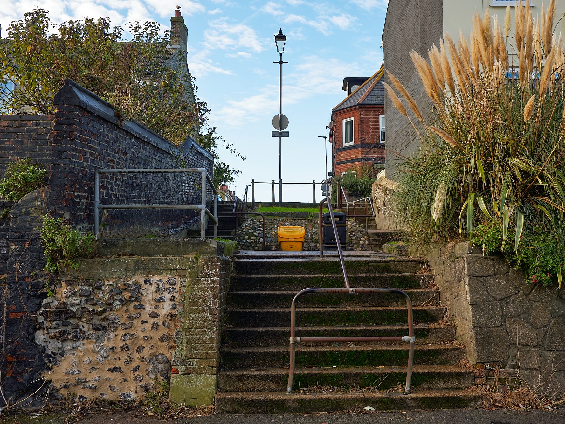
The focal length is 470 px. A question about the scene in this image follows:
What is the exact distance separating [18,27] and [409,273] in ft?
27.5

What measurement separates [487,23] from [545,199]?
2065 mm

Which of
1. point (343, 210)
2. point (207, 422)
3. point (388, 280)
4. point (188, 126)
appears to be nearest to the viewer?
point (207, 422)

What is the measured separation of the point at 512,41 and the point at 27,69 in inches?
351

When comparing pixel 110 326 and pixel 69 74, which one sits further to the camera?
pixel 69 74

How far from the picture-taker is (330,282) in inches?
233

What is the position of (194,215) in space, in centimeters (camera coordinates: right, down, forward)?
(-213, 8, 1145)

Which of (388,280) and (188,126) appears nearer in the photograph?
(388,280)

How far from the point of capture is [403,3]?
13830 mm

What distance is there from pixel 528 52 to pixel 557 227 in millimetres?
1963

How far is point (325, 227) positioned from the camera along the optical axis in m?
10.3

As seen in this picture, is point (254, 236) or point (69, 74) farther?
point (254, 236)

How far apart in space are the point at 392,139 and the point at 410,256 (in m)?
9.30

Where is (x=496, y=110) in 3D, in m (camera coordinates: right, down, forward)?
(2.27, -1.07, 5.00)

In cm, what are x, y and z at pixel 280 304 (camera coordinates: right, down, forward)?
(-2, 111, 569)

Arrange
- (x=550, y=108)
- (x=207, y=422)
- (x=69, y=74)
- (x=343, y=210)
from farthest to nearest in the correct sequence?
(x=343, y=210) → (x=69, y=74) → (x=550, y=108) → (x=207, y=422)

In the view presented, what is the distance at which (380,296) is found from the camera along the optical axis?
5787 mm

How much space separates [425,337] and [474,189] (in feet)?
5.66

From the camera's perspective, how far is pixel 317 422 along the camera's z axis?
4156mm

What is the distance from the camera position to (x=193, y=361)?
4.76 m

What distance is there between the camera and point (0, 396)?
470cm

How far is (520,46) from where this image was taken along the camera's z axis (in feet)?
17.3

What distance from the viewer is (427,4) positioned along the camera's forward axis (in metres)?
11.5
